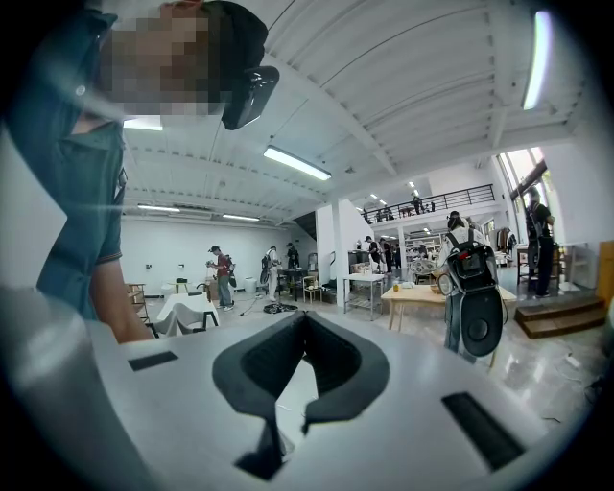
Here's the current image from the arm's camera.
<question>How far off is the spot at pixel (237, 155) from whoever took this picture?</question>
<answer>I'd say 79.0in.</answer>
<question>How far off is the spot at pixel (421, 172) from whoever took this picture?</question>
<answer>I'd say 81.5in.</answer>
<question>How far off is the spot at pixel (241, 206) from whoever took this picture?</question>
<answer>I'd say 157.6in.</answer>
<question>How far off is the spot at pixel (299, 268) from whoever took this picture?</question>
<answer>I'd say 173.0in.</answer>
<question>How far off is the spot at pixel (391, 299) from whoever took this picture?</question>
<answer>I'd say 54.5in.</answer>
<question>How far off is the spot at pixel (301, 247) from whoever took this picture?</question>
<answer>I'd say 241.5in.</answer>
